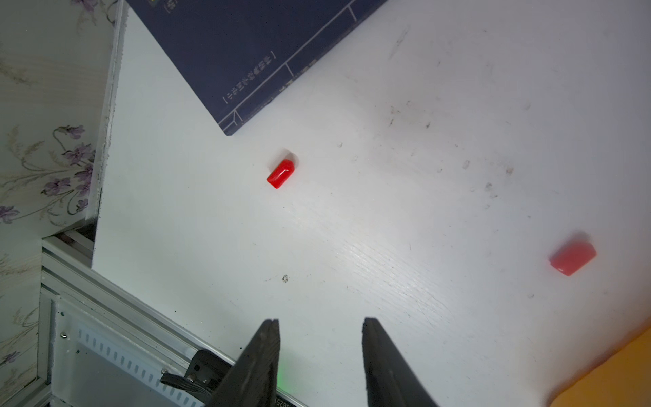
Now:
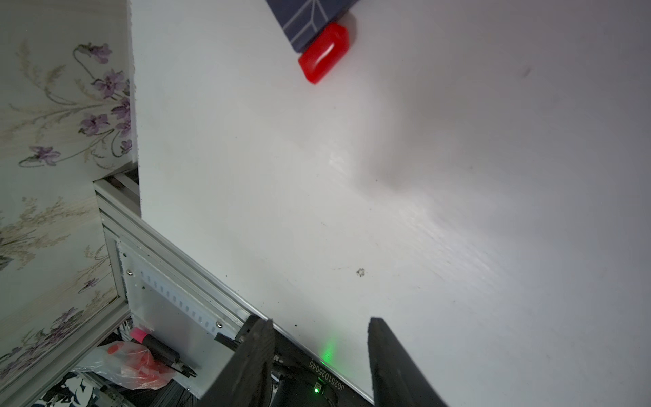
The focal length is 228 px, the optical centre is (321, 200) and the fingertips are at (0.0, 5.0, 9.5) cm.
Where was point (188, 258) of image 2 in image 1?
[137, 301]
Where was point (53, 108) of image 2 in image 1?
[24, 174]
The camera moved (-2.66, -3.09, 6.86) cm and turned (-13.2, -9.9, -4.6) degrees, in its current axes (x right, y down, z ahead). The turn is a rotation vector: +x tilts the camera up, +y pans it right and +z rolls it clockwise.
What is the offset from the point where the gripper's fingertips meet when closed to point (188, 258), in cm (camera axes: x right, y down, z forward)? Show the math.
In image 1: (137, 301)
Lens distortion: small, but non-square pixels can throw off triangulation
Depth ~ 24.3 cm
Right of the camera ~ -14.3 cm
Down from the camera ~ 5.7 cm
From the fingertips = (right, down, depth) - fingertips = (-14.3, 5.7, 24.3) - (0.0, 5.0, 9.5) = (-14.3, 0.7, 14.8) cm
Between the fingers? no
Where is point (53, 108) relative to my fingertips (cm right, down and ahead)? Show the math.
In image 1: (24, 174)
Lens distortion: small
With the camera's turn undone = (24, 174) rotated by (13.2, 9.9, 4.6) degrees = (103, 108)
Disparity in x = 103 - 53 = 50 px
Pixels from centre = 103 - 321 = -218 px
Depth = (focal length * move right - pixels from centre * move ahead) / disparity = (228 * (-2.66) - (-218) * 6.86) / 50 = (-606.48 - (-1495.48)) / 50 = 889 / 50 = 17.8 cm
Right of the camera ~ -21.1 cm
Down from the camera ~ -6.8 cm
From the fingertips = (right, down, depth) - fingertips = (-21.1, -6.8, 17.8) - (0.0, 5.0, 9.5) = (-21.1, -11.8, 8.3) cm
Between the fingers? no
